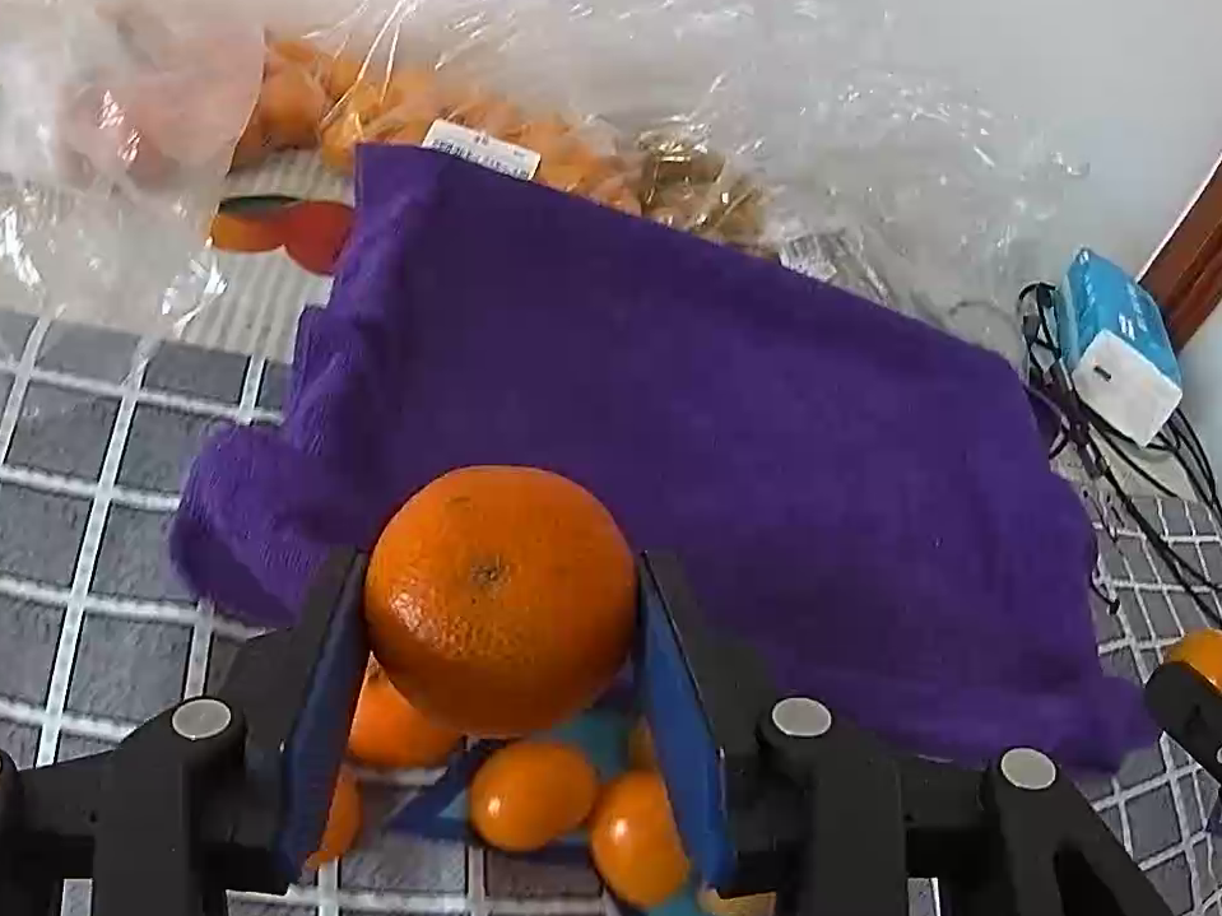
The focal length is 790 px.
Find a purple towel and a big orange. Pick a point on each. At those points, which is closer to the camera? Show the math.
Purple towel: at (854, 488), depth ≈ 31.6 cm
Big orange: at (500, 598), depth ≈ 10.0 cm
Compare the depths: 10.0 < 31.6
Closer to the camera: big orange
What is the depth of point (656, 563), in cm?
10.8
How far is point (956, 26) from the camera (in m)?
0.407
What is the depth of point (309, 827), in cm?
7.2
